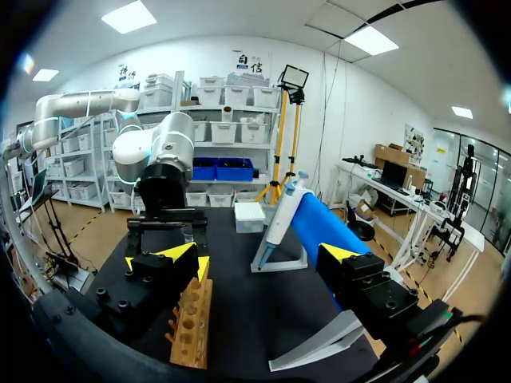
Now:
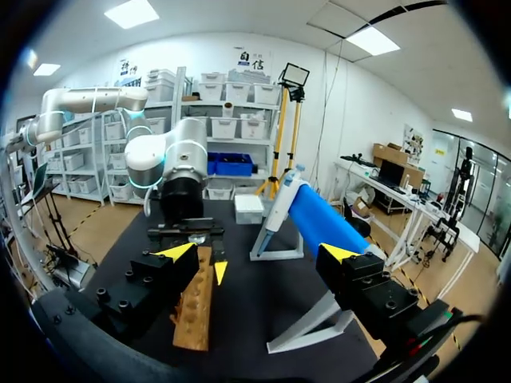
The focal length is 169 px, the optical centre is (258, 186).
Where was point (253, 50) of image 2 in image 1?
[251, 53]
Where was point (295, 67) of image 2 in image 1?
[294, 69]
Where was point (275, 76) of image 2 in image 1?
[274, 79]
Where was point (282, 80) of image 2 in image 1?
[281, 82]
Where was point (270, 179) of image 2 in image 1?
[271, 183]
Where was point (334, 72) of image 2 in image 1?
[333, 73]
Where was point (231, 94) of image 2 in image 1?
[230, 98]
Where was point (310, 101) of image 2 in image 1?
[310, 103]
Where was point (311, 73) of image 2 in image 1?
[311, 75]
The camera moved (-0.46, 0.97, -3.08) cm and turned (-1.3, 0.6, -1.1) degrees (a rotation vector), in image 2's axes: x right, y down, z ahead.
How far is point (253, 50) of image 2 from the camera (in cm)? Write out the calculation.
Match in image 1: (251, 53)
Lens distortion: too large to triangulate
Depth by eye ≈ 186.5 cm
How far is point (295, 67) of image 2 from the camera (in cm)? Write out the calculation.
Match in image 1: (294, 69)
Lens distortion: too large to triangulate
Depth by eye ≈ 136.5 cm
